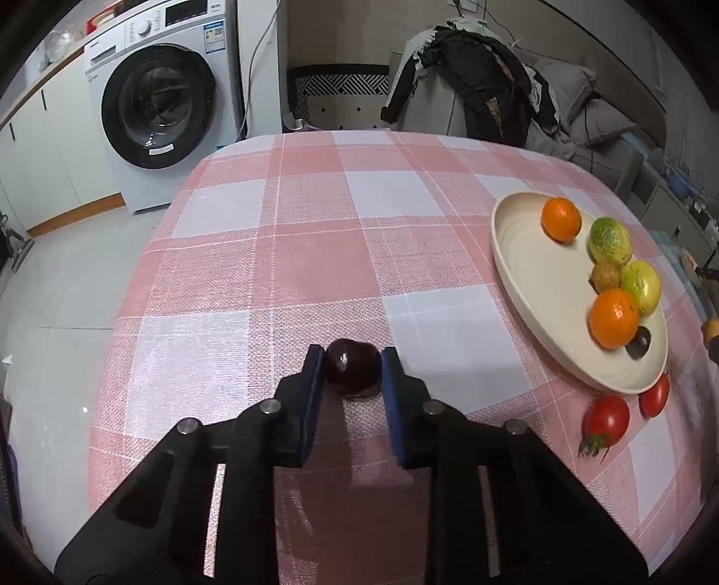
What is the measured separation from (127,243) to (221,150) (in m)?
0.937

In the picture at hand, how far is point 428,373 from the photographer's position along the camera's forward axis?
129 millimetres

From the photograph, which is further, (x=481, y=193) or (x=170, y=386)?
(x=481, y=193)

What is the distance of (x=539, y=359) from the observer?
0.132m

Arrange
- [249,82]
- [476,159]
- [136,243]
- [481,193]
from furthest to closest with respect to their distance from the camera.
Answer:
[136,243], [249,82], [476,159], [481,193]

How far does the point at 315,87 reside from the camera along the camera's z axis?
114.7 centimetres

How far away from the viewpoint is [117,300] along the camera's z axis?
681 millimetres

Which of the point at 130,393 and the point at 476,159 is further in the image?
the point at 476,159

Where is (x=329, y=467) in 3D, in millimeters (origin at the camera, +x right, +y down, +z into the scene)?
(-10, 79, 99)

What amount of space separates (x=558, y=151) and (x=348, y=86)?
1.048 metres

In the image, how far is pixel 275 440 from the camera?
2.65 inches

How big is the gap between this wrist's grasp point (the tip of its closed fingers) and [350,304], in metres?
0.033

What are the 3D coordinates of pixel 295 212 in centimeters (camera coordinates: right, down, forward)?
(-4.3, -5.4, 20.7)

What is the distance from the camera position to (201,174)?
9.90 inches

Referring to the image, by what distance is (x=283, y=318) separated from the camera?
146 millimetres

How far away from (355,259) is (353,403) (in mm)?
91

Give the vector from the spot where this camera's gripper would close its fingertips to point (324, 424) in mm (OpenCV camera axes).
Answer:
(-12, 28, -19)

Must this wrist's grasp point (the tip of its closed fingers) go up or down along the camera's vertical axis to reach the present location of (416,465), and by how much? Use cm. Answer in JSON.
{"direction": "down", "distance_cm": 1.7}

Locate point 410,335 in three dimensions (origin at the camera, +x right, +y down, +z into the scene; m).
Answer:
(0.031, 0.028, 0.143)

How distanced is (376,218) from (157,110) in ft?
3.910

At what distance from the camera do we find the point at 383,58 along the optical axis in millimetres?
1076

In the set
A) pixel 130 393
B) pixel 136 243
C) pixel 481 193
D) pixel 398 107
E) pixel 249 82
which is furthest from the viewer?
pixel 398 107

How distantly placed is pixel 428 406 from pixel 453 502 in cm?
3.7

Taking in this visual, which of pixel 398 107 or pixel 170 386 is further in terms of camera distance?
pixel 398 107

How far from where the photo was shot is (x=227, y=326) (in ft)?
0.462

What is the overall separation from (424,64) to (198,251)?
2.815 feet

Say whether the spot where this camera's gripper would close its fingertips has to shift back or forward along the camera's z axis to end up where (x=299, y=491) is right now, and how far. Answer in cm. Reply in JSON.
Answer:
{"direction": "back", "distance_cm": 4.0}
